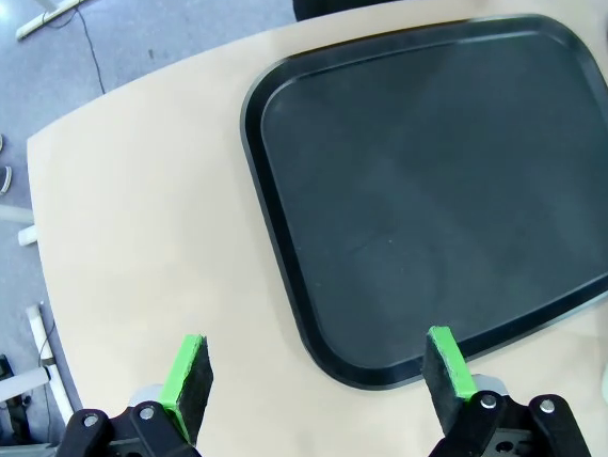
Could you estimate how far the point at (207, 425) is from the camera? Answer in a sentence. The picture puts the point at (207, 425) at a depth of 28 centimetres.
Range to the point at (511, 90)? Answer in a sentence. From the viewpoint of this photo, the point at (511, 90) is 29 centimetres away.
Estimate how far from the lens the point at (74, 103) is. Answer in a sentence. The point at (74, 103) appears at a camera distance of 126 centimetres.
